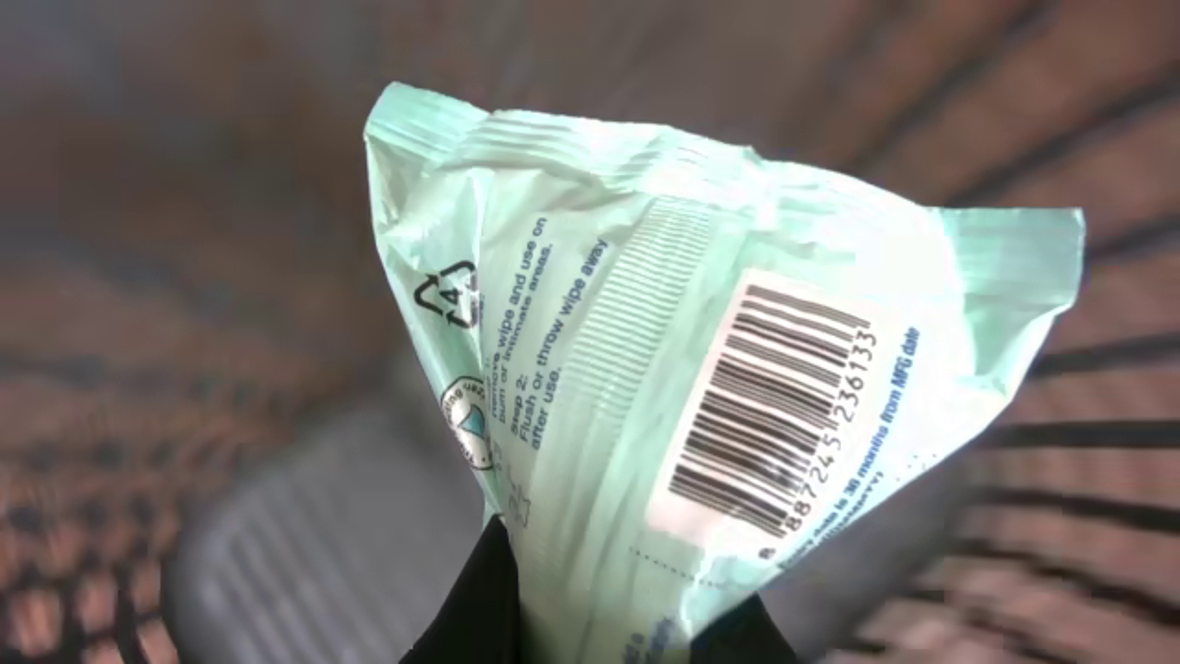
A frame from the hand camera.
More than 3 cm wide: is that true of the barcode seen at (767, 417)? True or false?
False
Checking: how far is the barcode seen at (767, 417) from my camera right now?
6.5 cm
